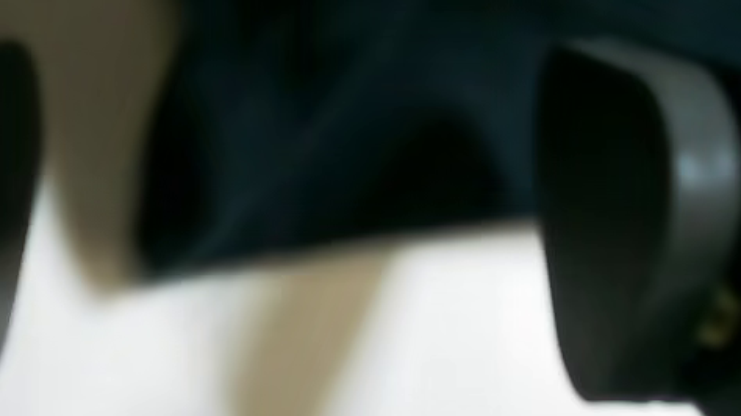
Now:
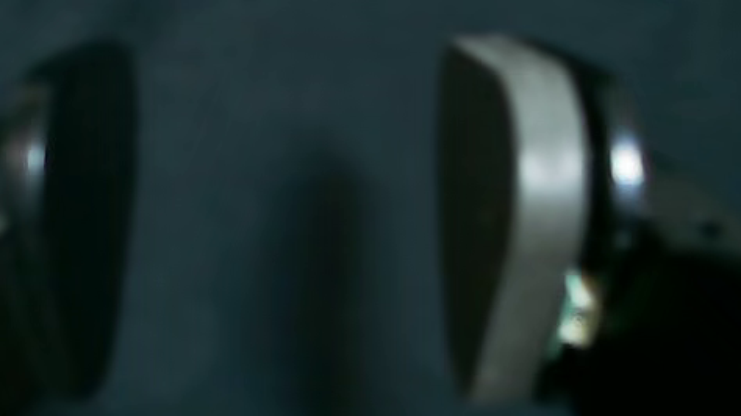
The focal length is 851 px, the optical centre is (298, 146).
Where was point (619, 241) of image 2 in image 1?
on the gripper
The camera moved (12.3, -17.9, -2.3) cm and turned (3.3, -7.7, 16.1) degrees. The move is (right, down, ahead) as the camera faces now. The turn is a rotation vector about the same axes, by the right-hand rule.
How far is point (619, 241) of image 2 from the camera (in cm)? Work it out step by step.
In image 1: it moves with the camera, so can't triangulate
Estimated depth ≈ 8.2 cm
